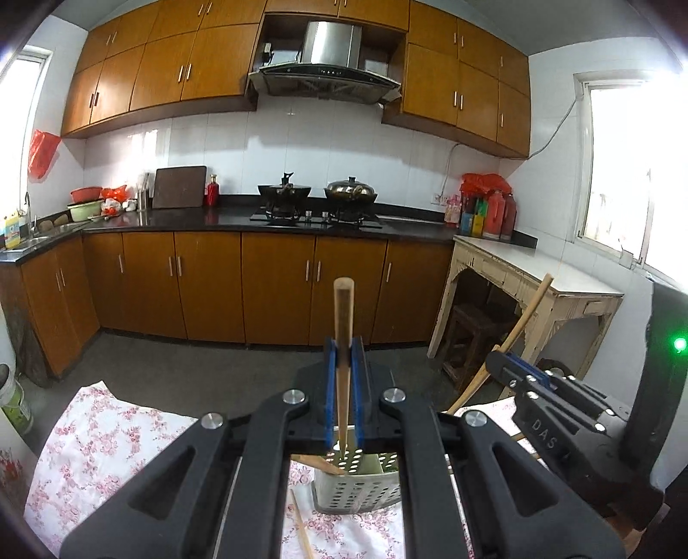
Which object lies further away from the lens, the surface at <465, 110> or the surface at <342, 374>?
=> The surface at <465, 110>.
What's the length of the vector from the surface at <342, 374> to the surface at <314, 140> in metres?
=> 1.81 metres.
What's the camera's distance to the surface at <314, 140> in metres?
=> 1.62 metres.
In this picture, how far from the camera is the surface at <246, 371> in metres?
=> 1.32 metres.
